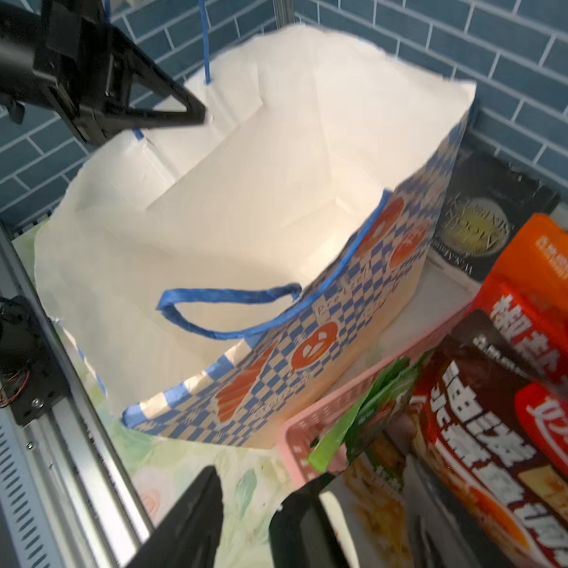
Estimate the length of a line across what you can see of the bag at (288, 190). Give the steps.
Real span ≈ 30.5 cm
Opposite edges: (102, 382), (411, 66)
Span in the image = √((411 - 102)² + (382 - 66)²) = 442 px
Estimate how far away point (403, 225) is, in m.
0.244
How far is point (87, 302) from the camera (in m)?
0.213
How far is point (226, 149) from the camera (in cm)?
29.4
